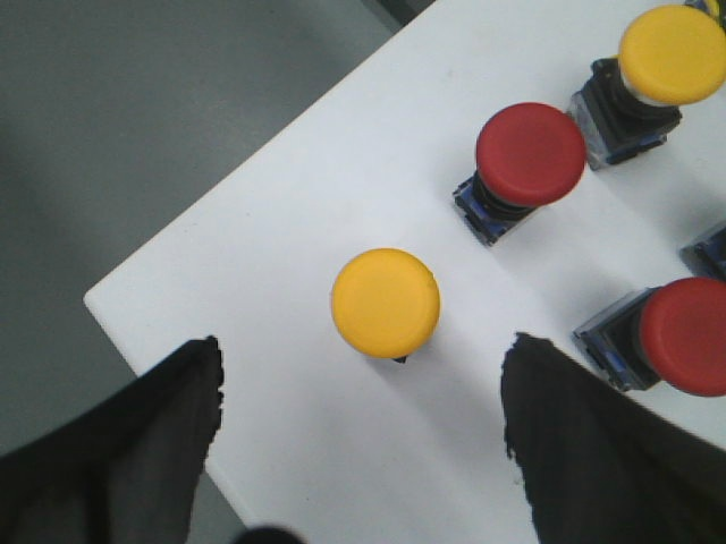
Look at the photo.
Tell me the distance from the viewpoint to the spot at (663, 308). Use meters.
0.184 m
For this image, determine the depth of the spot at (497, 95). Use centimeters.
28.1 cm
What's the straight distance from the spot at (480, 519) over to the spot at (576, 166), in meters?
0.157 m
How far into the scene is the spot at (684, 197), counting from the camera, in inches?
10.4 in
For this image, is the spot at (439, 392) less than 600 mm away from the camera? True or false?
true
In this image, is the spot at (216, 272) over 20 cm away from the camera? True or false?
true
